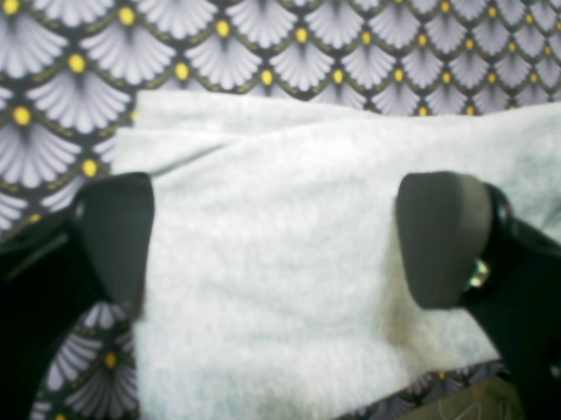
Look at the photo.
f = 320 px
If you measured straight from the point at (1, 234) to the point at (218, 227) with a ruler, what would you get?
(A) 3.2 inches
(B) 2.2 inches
(A) 3.2 inches

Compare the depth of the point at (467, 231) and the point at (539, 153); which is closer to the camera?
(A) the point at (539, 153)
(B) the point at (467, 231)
(B) the point at (467, 231)

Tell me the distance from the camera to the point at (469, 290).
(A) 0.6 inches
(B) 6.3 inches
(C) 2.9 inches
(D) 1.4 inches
(C) 2.9 inches

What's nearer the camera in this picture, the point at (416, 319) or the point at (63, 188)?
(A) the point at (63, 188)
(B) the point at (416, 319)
(A) the point at (63, 188)

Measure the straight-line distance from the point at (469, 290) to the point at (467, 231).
0.6 inches

